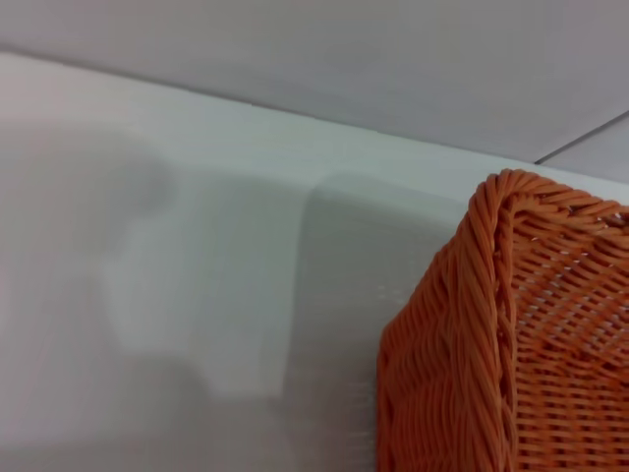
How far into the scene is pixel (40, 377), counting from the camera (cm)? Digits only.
23.7
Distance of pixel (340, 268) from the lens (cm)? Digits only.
33.1
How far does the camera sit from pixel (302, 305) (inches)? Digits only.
12.2
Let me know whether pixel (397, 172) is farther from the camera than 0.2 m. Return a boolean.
true
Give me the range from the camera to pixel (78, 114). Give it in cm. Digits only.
28.8
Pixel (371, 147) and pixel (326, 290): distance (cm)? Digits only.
10.5
